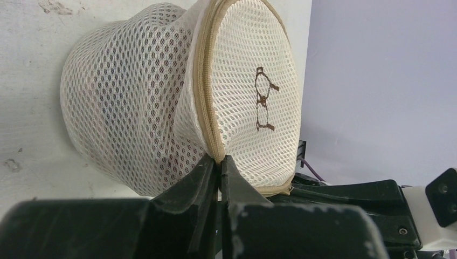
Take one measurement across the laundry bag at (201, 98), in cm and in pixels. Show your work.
Physical size ≈ 20.7 cm
Edge pixels: (60, 98), (298, 98)
Apparent size = 298 - 60 = 238 px
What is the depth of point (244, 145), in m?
0.172
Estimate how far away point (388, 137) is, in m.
0.638
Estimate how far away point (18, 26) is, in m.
0.162
